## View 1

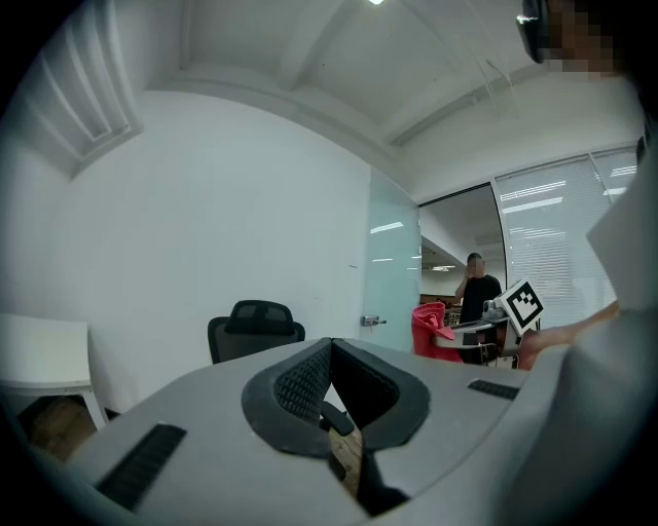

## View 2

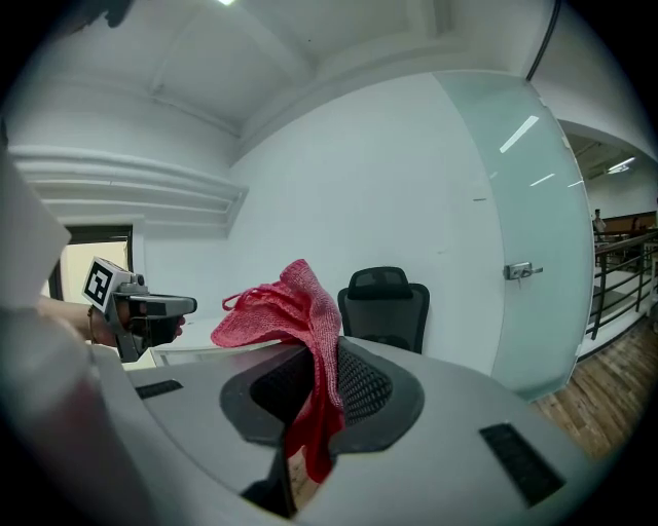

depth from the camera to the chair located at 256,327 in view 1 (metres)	0.72
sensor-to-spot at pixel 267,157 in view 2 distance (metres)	1.33
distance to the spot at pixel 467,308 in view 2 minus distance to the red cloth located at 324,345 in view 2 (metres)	0.61
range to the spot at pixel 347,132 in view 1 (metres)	1.48
